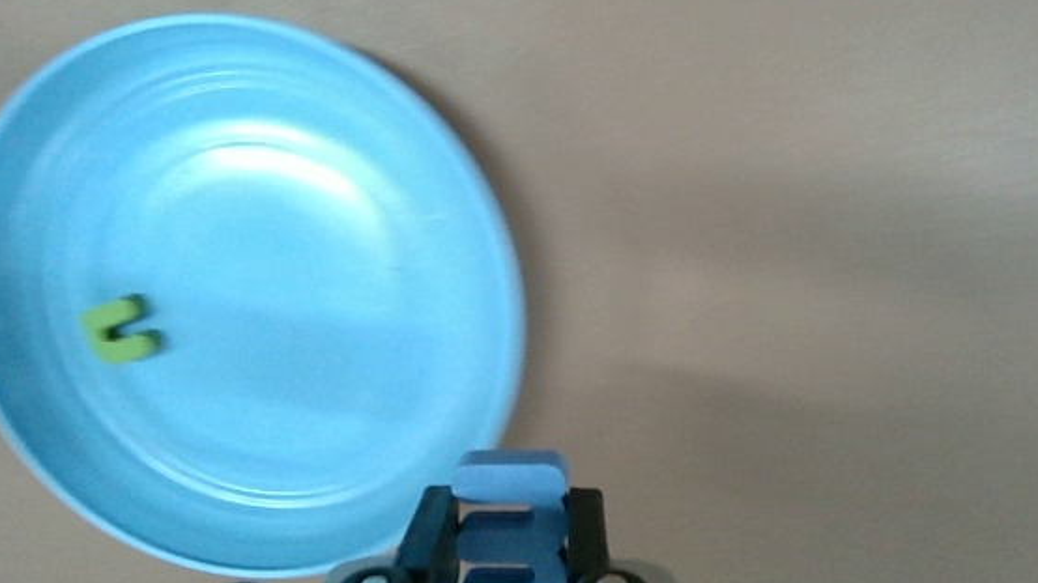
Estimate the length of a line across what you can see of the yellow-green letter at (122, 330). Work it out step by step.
True size ≈ 2.2 cm
Edges: (110, 302), (134, 359)
Apparent size = sqrt((134 - 110)^2 + (359 - 302)^2) = 62 px
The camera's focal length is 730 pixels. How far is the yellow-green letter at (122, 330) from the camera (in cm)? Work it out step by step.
Distance = focal length * true size / apparent size = 730 * 2.2 / 62 = 25.9 cm
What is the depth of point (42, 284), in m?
0.265
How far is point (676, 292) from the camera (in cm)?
26.0
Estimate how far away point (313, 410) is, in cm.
27.4
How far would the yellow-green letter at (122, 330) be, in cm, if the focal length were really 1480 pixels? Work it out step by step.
Distance = focal length * true size / apparent size = 1480 * 2.2 / 62 = 52.5 cm
